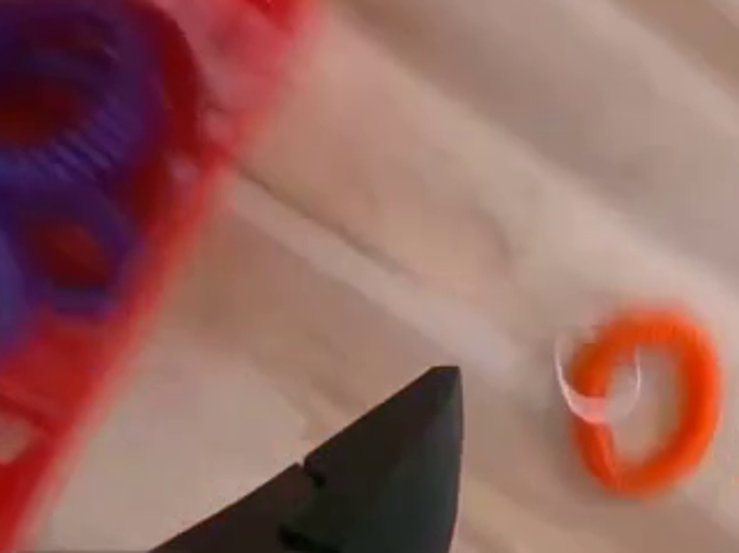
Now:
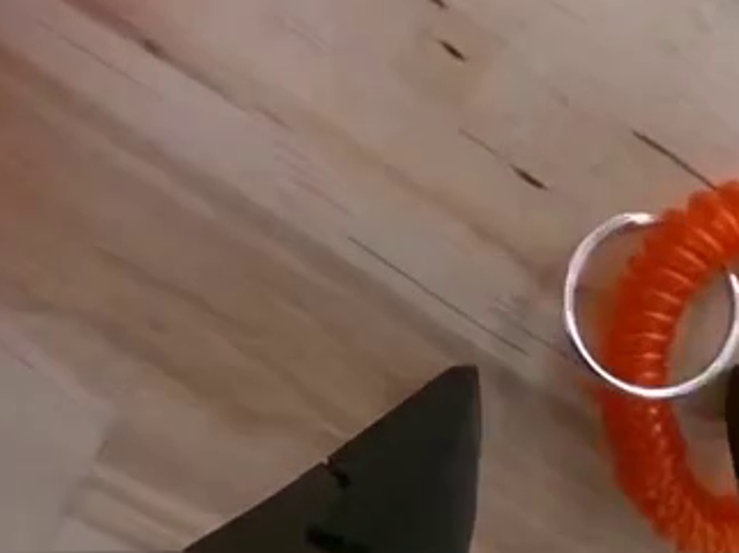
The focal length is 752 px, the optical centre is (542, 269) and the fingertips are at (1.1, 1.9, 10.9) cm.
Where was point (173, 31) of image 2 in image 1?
[370, 240]
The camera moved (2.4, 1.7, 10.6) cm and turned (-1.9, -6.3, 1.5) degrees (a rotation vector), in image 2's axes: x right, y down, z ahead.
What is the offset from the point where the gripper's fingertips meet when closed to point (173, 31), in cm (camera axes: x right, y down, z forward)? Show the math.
Same point in image 1: (370, 240)
Lens distortion: small
Without the rotation = (370, 240) rotated by (1.9, 6.3, -1.5) degrees = (454, 219)
Parallax in x = 454 - 173 = 281 px
Pixels from centre = 454 - 542 = -88 px
Depth = (focal length * move right - pixels from centre * move ahead) / parallax = (752 * 2.4 - (-88) * 10.6) / 281 = (1804.8 - (-932.8)) / 281 = 2737.6 / 281 = 9.7 cm
Right of the camera = (x - centre x) * depth / focal length = (173 - 542) * 9.7 / 752 = -4.8 cm
Down from the camera = (y - centre y) * depth / focal length = (31 - 269) * 9.7 / 752 = -3.1 cm
From the fingertips = (right, down, depth) - fingertips = (-4.8, -3.1, 9.7) - (1.1, 1.9, 10.9) = (-5.9, -5.0, -1.2) cm
Between the fingers? no
